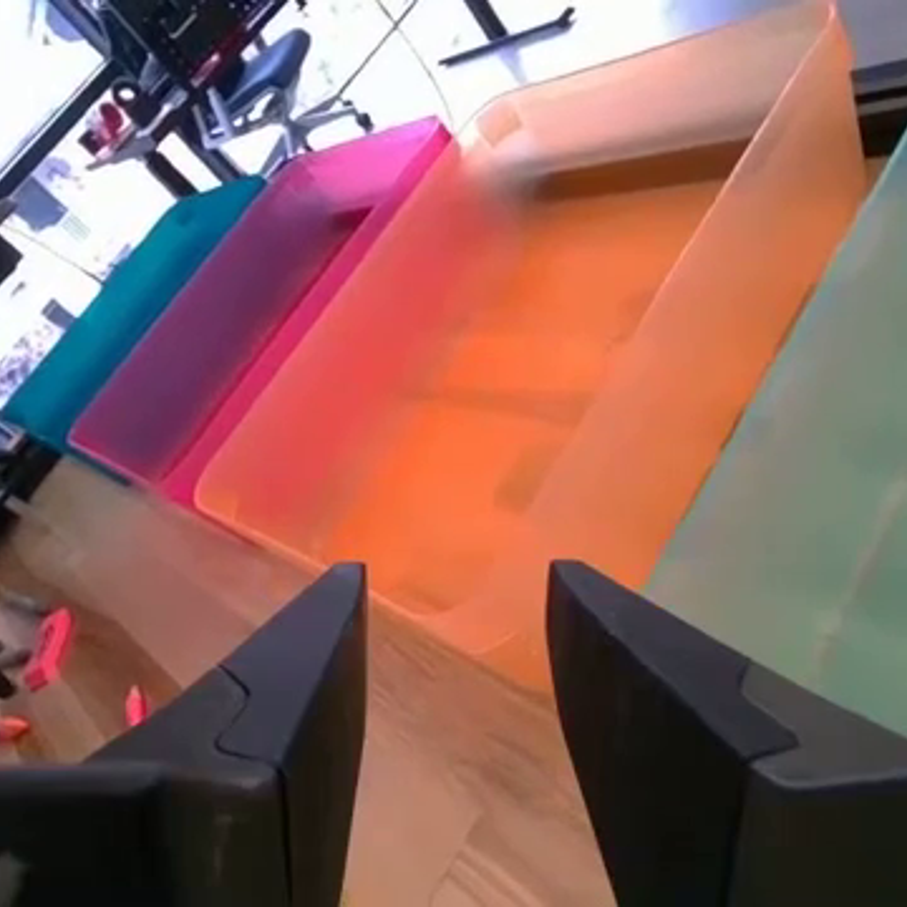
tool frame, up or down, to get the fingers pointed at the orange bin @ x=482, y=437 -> Down.
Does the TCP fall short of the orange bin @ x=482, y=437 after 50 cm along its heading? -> No.
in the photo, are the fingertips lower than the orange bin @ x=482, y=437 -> Yes.
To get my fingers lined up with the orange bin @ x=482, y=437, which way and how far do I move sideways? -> 30 mm to the right.
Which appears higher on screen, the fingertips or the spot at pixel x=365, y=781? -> The fingertips.
